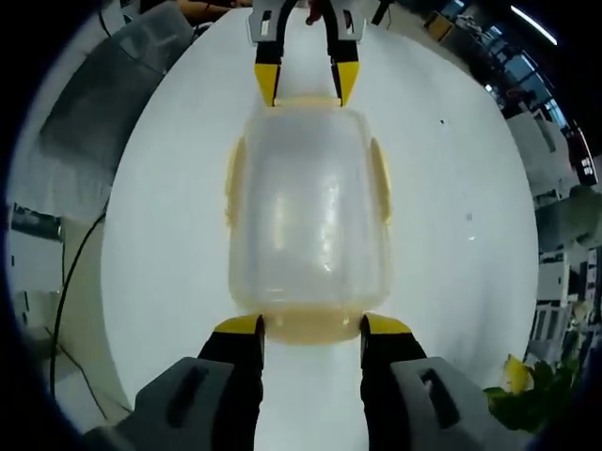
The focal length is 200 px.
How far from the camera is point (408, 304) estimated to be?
235mm

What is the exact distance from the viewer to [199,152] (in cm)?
22.3

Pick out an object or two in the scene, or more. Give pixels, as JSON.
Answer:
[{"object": "leafy plant", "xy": [532, 395]}, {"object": "grey chair", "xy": [103, 103]}]

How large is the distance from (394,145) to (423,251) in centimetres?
16.9

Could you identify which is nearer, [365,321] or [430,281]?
[365,321]

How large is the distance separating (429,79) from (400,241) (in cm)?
48.8

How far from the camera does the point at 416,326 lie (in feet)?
0.759

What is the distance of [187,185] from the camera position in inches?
8.41

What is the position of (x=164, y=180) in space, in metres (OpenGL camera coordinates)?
(-0.193, 0.064, -0.208)

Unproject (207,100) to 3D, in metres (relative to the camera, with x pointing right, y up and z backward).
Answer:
(-0.161, 0.205, -0.237)

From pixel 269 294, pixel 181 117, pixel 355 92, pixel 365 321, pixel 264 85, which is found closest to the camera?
pixel 365 321

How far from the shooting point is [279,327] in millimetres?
113

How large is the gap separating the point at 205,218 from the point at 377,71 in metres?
0.434

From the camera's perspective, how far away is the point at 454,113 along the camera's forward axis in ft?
1.117

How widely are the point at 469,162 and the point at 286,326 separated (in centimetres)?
46.7

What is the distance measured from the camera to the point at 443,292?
0.812ft

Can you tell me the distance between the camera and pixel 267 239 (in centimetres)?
19.2

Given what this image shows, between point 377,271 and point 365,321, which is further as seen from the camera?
point 377,271
